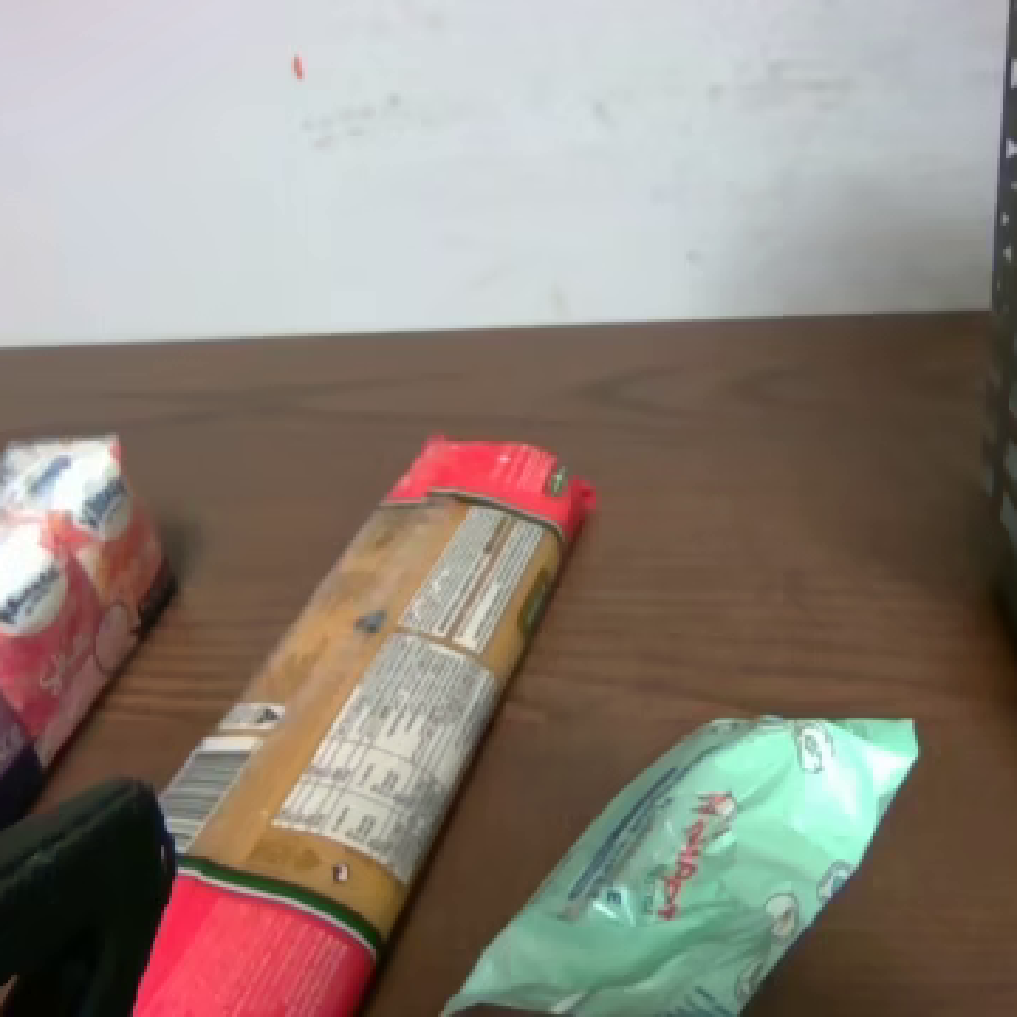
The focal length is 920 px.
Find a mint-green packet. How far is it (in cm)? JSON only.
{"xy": [718, 851], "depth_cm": 22.6}
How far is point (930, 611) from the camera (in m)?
0.365
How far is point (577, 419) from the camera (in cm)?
50.9
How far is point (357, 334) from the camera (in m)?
0.623
